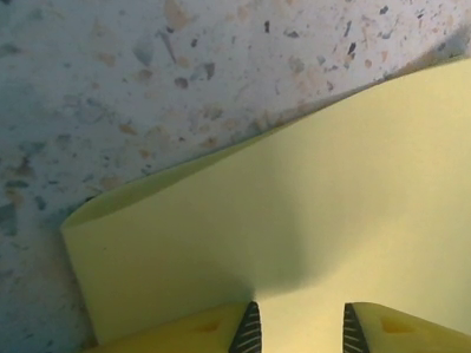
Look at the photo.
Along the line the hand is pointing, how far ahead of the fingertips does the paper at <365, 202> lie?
About 2.2 cm along the axis.
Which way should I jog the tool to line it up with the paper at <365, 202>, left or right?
It's right for the paper at <365, 202>.
